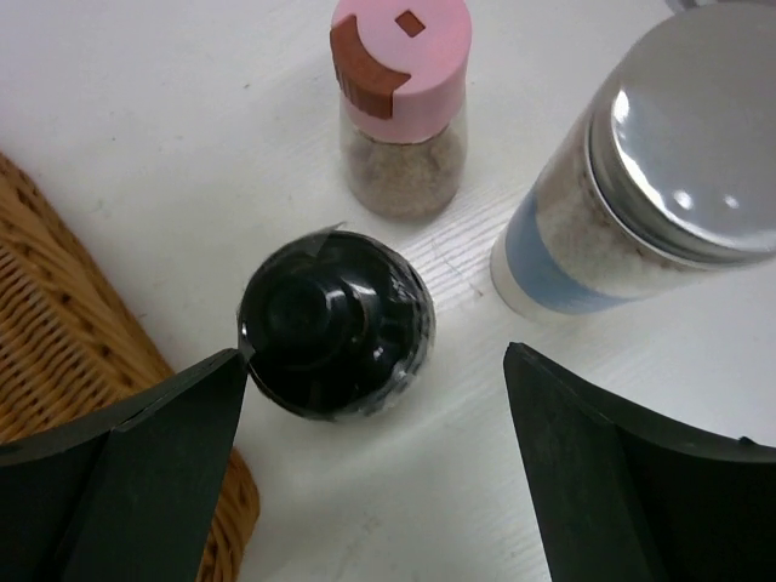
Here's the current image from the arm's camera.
How far is the wicker tray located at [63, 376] displaced sideways from the gripper fingers?
[A] 16 centimeters to the right
[B] 16 centimeters to the left
B

Robot, how far forward along the tool axis is the wicker tray from your fingertips?
[A] 17 centimeters
[B] 4 centimeters
[C] 9 centimeters
B

